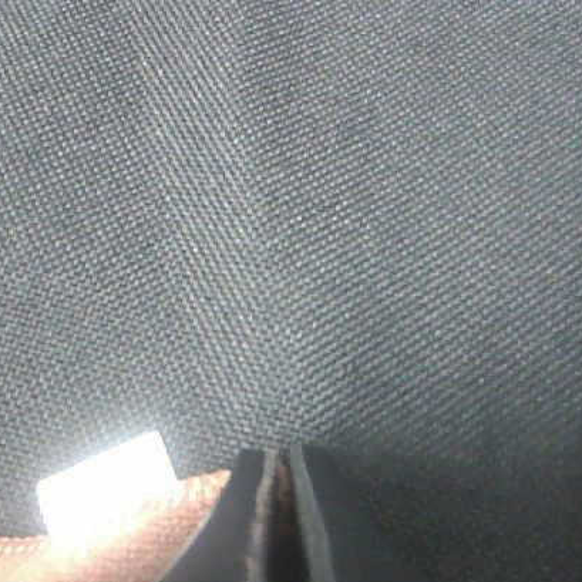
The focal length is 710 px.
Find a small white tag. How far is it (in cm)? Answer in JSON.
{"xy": [106, 477], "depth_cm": 12.7}
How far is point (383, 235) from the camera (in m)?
0.132
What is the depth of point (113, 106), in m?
0.146
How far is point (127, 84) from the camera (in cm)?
14.7
